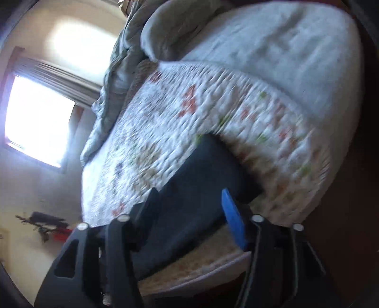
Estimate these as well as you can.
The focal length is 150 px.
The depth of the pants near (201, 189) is 19.1 cm.
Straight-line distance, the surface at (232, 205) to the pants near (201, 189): 10.3 cm.
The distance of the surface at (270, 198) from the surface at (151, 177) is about 24.1 cm.
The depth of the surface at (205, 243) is 18.5 cm.
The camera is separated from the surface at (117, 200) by 43.6 cm.
